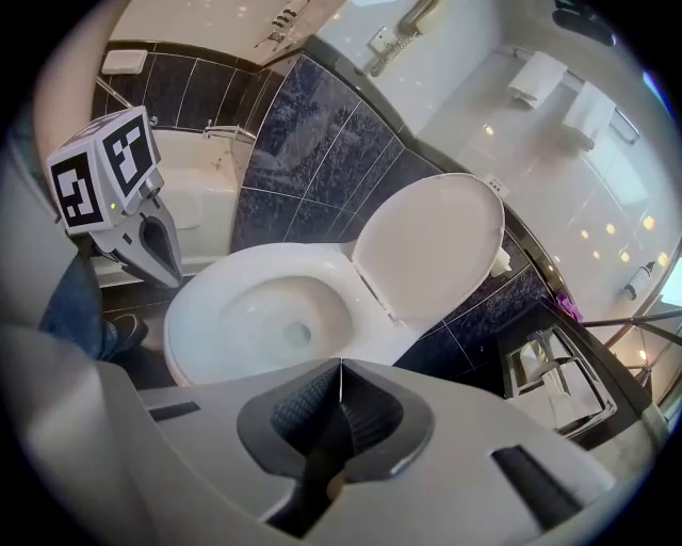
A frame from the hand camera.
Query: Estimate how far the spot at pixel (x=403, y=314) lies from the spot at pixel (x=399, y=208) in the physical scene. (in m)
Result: 0.312
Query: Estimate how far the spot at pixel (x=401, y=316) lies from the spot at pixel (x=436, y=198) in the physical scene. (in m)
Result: 0.351
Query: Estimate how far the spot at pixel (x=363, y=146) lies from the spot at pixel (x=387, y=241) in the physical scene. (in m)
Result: 0.397
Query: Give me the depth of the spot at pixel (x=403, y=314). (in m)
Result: 0.435
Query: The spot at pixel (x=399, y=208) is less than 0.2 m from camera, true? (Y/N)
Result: N
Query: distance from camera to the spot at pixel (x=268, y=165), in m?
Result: 0.408
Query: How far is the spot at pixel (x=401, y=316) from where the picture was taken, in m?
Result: 0.438
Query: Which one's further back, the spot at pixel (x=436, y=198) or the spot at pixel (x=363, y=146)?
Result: spot at pixel (x=363, y=146)
